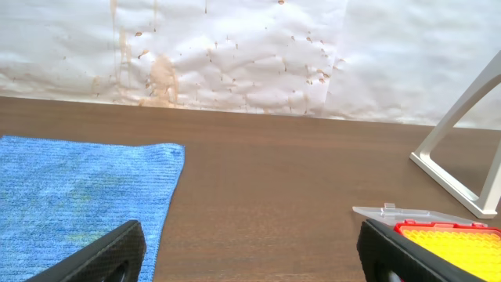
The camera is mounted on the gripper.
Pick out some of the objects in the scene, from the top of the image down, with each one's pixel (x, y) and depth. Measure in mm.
- blue towel: [57, 198]; 319 mm
- white plastic stand: [484, 205]; 375 mm
- red yellow plastic box: [475, 248]; 255 mm

